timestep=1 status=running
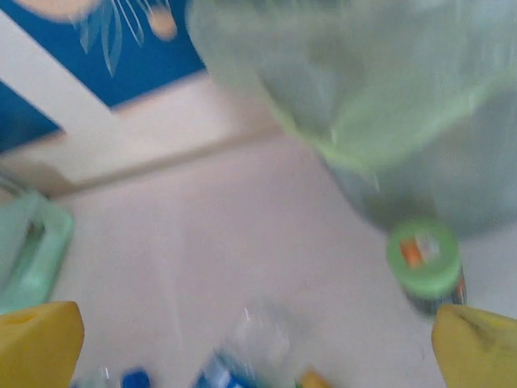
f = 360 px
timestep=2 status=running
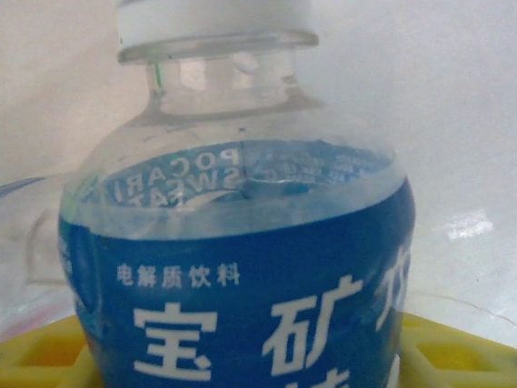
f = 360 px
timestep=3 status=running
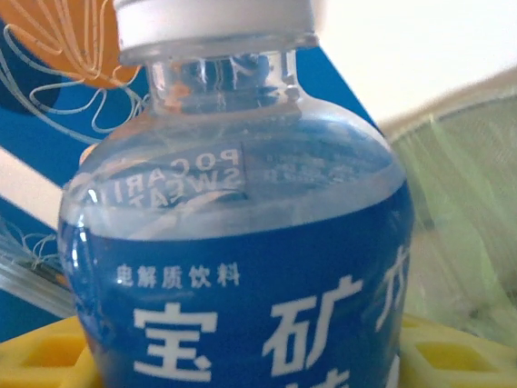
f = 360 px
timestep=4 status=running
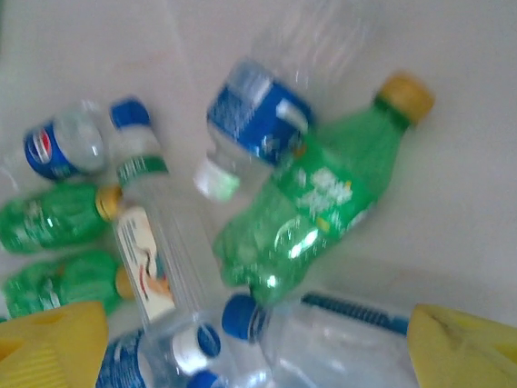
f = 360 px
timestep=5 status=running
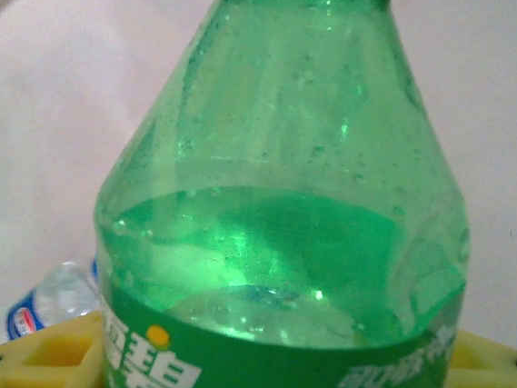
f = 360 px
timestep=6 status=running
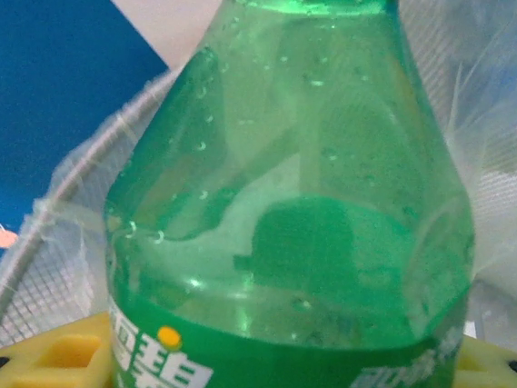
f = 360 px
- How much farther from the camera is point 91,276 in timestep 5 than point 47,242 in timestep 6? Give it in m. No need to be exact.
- 0.12 m
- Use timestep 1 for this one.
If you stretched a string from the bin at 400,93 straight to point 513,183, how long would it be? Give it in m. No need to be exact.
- 0.16 m
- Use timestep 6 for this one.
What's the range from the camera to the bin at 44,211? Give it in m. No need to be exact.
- 0.15 m
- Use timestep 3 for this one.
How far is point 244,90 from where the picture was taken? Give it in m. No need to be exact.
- 0.07 m
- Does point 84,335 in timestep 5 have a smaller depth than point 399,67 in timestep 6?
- yes
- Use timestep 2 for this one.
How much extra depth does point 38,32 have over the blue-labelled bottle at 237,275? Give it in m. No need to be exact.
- 0.07 m
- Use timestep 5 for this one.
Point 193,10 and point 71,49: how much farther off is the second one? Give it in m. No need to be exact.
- 0.08 m
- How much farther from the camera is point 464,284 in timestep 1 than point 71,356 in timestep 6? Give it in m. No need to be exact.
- 0.23 m
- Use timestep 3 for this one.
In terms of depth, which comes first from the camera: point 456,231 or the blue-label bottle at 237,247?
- the blue-label bottle at 237,247
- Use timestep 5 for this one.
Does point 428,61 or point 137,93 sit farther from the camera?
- point 137,93
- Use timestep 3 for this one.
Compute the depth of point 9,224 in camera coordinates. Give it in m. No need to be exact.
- 0.62 m
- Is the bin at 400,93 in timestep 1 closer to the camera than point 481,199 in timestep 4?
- yes
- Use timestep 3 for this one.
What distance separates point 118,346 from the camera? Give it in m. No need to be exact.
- 0.05 m
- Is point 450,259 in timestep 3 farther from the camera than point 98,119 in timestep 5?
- yes
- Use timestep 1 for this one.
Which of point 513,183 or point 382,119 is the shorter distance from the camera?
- point 382,119
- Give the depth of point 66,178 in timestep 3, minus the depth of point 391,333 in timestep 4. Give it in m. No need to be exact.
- 0.29 m
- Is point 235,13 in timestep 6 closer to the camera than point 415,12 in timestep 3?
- yes
